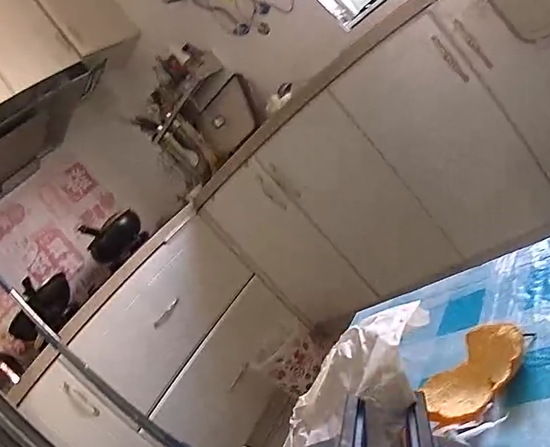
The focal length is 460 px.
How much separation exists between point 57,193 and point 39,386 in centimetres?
107.9

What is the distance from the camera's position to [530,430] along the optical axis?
0.260 meters

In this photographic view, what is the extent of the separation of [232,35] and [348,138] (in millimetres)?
922

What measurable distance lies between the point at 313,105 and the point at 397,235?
1.545ft

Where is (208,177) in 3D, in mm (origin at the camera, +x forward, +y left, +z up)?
(2133, 316, 217)

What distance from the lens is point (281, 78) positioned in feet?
6.169

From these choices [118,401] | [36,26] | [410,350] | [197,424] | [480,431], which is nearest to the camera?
[480,431]

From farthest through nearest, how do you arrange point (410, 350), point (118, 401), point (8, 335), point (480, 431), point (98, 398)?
point (8, 335), point (98, 398), point (118, 401), point (410, 350), point (480, 431)

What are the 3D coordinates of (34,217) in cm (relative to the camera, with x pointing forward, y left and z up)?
(187.3, 109.2, 6.5)

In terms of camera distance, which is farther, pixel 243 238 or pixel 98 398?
pixel 243 238

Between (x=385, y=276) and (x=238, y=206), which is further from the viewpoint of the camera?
(x=238, y=206)

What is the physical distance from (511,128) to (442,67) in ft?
0.746

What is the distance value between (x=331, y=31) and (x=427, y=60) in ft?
2.420

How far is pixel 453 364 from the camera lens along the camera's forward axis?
0.395 metres

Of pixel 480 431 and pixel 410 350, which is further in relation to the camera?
pixel 410 350

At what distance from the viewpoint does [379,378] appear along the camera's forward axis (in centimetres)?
11.7

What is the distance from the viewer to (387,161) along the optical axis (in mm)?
1258

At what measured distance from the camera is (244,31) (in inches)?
72.62

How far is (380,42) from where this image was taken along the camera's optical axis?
1.081m

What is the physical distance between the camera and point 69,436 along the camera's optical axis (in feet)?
3.649

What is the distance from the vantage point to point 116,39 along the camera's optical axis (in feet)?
6.588

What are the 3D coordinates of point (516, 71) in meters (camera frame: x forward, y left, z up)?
(0.924, -0.534, 0.376)

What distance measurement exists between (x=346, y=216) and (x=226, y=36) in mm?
1025
